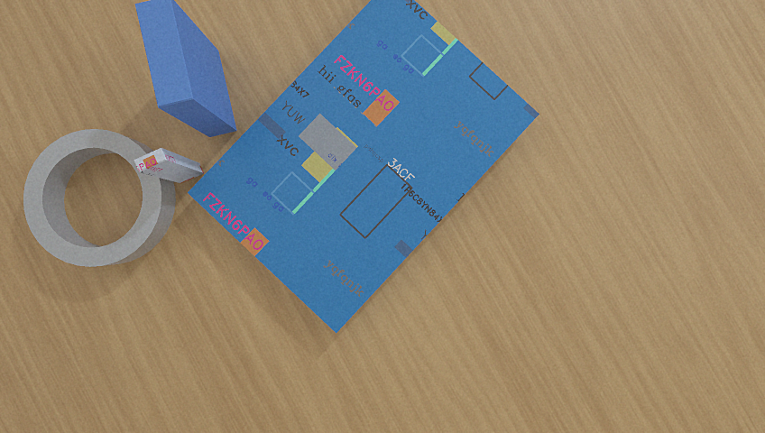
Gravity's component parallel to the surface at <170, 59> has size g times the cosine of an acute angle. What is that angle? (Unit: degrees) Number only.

90

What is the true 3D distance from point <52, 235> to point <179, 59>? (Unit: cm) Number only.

17.6

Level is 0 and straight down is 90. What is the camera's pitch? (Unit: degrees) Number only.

88

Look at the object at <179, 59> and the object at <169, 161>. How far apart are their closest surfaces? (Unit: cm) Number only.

2.2

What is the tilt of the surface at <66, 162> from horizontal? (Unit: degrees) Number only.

89

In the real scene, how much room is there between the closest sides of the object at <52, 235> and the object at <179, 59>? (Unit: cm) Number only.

4.2

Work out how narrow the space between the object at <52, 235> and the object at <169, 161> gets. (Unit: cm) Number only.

0.5

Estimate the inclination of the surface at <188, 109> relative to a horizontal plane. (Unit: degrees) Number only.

90

